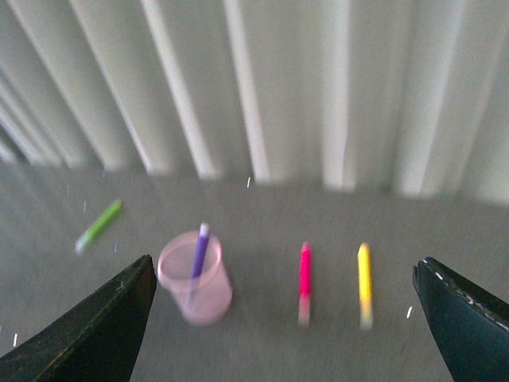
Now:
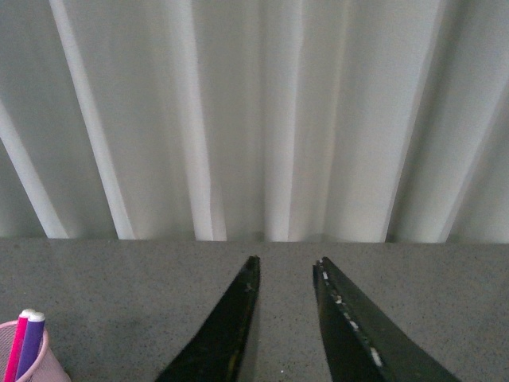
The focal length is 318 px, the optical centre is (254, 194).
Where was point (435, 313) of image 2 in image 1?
out of view
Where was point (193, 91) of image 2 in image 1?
[340, 42]
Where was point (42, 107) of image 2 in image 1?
[202, 65]
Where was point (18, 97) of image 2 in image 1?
[186, 57]
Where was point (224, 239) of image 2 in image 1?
[353, 187]
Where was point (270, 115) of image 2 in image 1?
[418, 62]
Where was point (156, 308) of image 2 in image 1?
[293, 243]
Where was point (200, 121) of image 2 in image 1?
[343, 72]
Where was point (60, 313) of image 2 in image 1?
[217, 238]
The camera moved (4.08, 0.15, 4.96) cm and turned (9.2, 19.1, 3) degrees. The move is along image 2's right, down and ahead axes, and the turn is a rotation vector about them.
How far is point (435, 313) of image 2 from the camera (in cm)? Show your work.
In image 1: out of view, so can't triangulate
Depth: about 46.3 cm
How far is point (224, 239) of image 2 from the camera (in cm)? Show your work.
In image 1: (353, 187)
Lens distortion: small
Corrected for the turn = (353, 187) rotated by (-9.2, -19.1, -3) degrees = (245, 236)
Parallax in x = 245 - 224 = 21 px
Pixels from centre = 245 - 254 = -9 px
Depth = (focal length * move right - pixels from centre * move ahead) / parallax = (318 * 4.08 - (-9) * 4.96) / 21 = (1297.44 - (-44.64)) / 21 = 1342.08 / 21 = 63.9 cm
